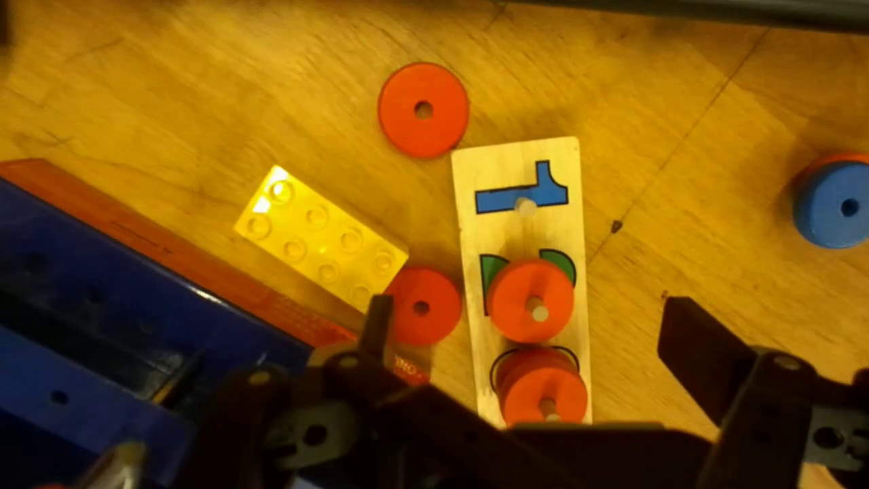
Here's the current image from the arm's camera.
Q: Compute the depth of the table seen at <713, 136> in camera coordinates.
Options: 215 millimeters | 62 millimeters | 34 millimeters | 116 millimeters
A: 215 millimeters
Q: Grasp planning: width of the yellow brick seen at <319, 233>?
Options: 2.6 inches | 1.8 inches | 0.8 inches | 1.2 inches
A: 1.2 inches
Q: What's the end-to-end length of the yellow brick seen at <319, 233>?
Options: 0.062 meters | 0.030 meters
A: 0.062 meters
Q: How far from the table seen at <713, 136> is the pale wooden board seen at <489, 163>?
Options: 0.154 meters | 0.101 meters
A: 0.101 meters
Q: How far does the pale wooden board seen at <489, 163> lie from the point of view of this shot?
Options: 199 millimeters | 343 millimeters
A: 199 millimeters
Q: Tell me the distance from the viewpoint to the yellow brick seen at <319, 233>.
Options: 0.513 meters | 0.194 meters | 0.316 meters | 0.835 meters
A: 0.194 meters
